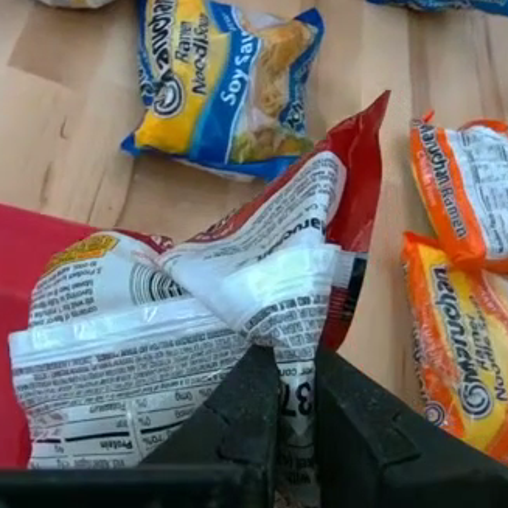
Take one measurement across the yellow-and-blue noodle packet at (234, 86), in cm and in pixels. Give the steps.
Actual size ≈ 10.0 cm
Opposite edges: (139, 76), (305, 94)
Apparent size = √((305 - 139)² + (94 - 76)²) = 167 px
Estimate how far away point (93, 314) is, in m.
0.127
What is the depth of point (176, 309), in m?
0.118
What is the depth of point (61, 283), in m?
0.135
